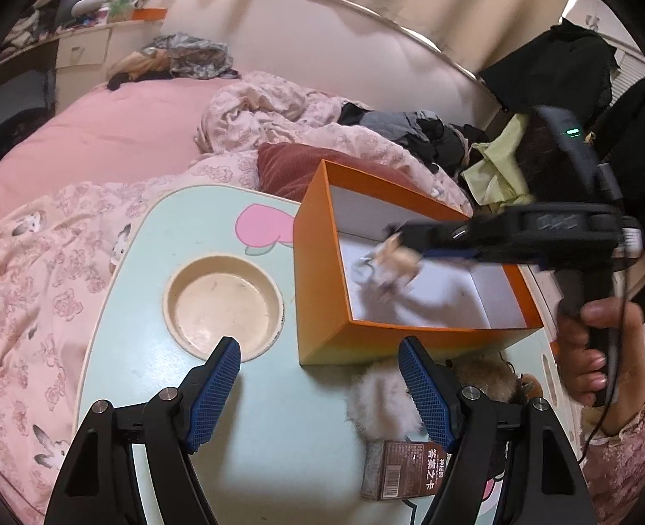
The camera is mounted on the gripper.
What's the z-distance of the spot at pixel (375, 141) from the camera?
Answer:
~53.8 cm
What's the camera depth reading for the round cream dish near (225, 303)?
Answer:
~17.0 cm
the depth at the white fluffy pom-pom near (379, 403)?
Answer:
~13.3 cm
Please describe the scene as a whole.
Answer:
A pale tabletop stands beside a bed covered in pink patterned bedding, with clothes lying on the bed and hanging nearby. On the table are a round cream dish, an open orange box with a white interior, and some fluffy items beside a small package. A person's hand on the right holds a black gripper device over the box, while two black jaws with blue pads extend from the bottom edge.
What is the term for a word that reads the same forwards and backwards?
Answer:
A palindrome.
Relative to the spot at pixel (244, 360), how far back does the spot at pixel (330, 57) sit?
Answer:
~81.3 cm
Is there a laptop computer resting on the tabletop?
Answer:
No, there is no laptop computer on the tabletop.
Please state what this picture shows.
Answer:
The picture shows a hand-held black gripper holding a small item over an open orange box on a pale table, with the blue-padded jaws of another gripper in the foreground.
